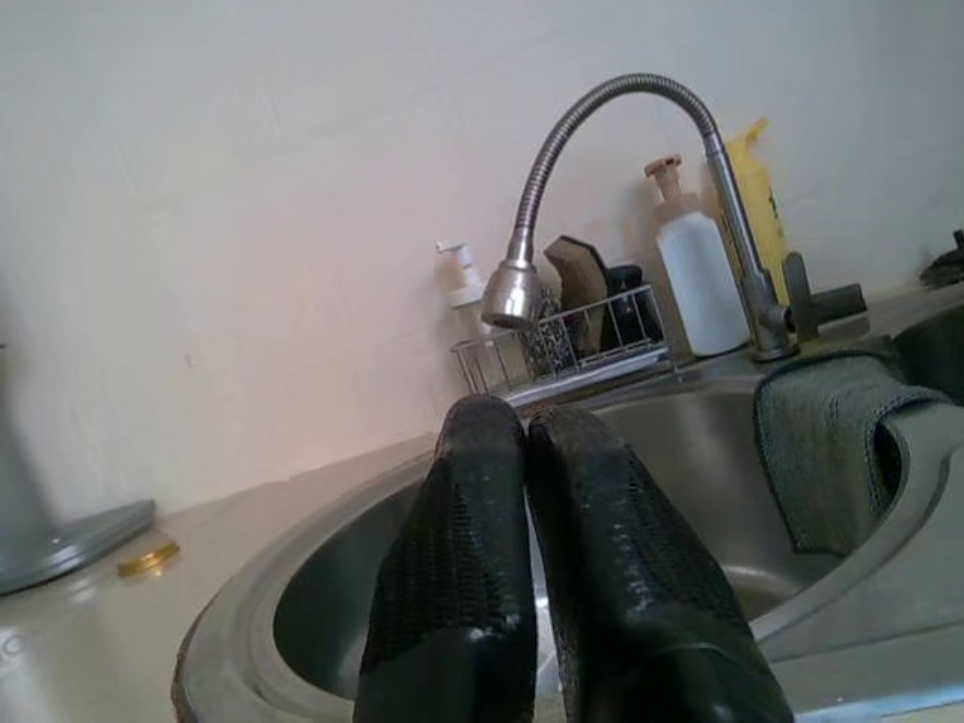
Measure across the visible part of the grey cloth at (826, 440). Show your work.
Actual size: about 13.1 cm
Edges: (784, 517), (873, 355)
Size in the image = sqrt((873 - 784)^2 + (517 - 355)^2) = 185 px
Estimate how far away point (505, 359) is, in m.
0.626
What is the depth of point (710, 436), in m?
0.500
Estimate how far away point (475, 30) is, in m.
0.634
